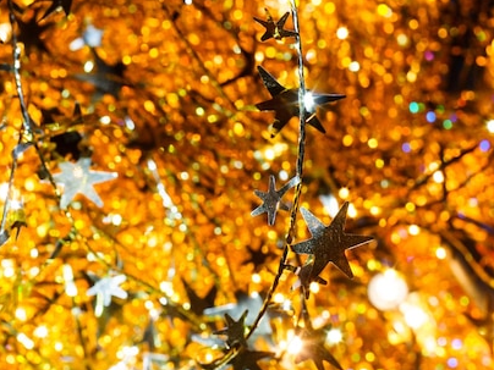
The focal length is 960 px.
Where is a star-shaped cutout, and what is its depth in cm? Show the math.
Location: (291, 103)
Opposite edges: (258, 103), (345, 97)
Size in pixels = sqrt((345 - 258)^2 + (103 - 97)^2) = 87 px
Real size: about 2.5 cm
Depth = focal length * real size / size in pixels = 960 * 2.5 / 87 = 27.6 cm
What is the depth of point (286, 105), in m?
0.273
